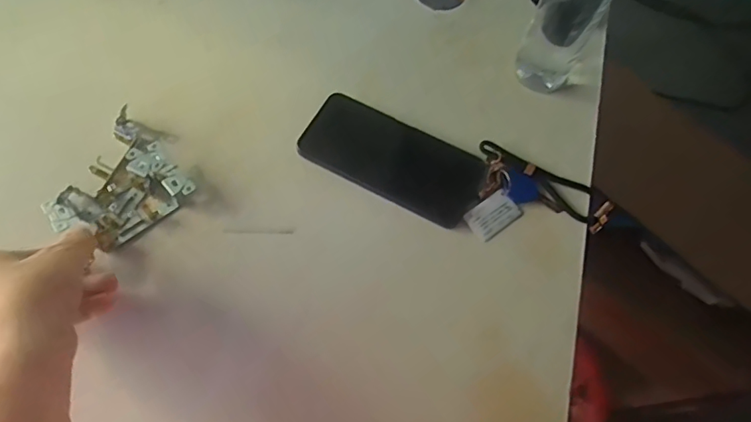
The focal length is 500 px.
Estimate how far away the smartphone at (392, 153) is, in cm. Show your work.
Edges: (310, 122), (479, 201)
True size parallel to the image plane ≈ 17.2 cm
Size in the image = √((479 - 310)² + (201 - 122)²) = 187 px
Depth = focal length · true size / size in the image = 500 · 17.2 / 187 = 46.0 cm
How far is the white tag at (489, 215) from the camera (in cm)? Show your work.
Edges: (471, 231), (512, 200)
True size parallel to the image plane ≈ 4.6 cm
Size in the image = √((512 - 471)² + (231 - 200)²) = 51 px
Depth = focal length · true size / size in the image = 500 · 4.6 / 51 = 45.1 cm
